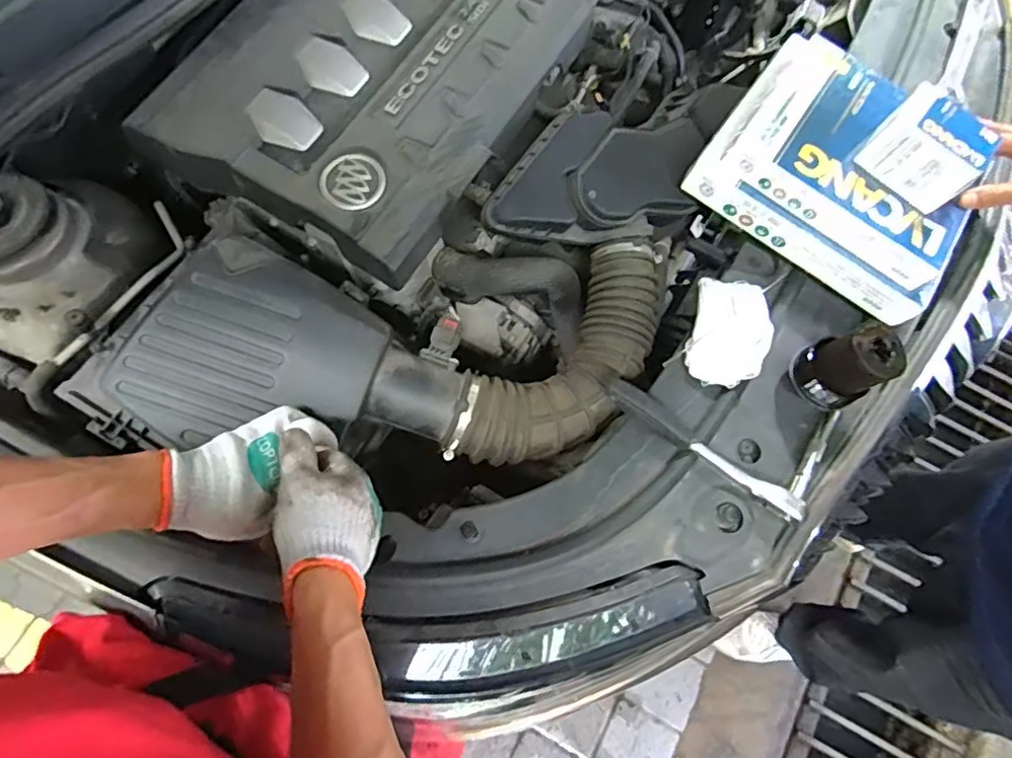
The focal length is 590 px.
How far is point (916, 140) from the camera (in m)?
0.572
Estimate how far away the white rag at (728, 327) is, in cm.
68.0
